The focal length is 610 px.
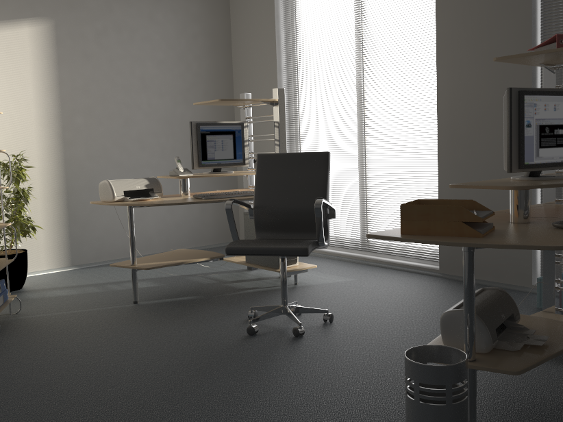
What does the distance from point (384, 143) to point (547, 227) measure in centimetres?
302

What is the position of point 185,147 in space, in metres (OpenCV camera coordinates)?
(-1.03, -0.68, 6.54)

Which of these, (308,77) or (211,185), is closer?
(308,77)

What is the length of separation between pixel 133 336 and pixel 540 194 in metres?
2.89

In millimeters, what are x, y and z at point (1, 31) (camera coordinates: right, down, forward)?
(-2436, -1564, 5340)

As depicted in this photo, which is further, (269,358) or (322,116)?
(322,116)

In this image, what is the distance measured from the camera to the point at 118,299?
4575 millimetres

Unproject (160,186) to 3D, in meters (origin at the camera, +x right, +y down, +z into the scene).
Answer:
(-0.92, -0.19, 4.66)

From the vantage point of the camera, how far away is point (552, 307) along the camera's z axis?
326 cm

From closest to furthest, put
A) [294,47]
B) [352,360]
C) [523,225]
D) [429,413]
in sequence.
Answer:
[429,413], [523,225], [352,360], [294,47]

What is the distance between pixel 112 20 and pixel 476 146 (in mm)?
3693

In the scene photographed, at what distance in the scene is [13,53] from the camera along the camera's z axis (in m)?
5.41

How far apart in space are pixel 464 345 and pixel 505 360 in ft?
0.51

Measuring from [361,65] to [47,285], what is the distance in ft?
11.0

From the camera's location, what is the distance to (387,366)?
2963mm

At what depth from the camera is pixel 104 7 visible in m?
5.90

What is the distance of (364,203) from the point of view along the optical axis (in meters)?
5.54

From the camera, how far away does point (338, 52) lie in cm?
579

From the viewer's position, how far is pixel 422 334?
3.42 meters

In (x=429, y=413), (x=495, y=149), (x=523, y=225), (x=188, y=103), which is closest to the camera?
(x=429, y=413)

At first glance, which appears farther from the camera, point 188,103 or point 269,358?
point 188,103

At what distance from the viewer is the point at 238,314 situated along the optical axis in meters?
4.00

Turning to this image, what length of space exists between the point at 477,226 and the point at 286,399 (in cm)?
110
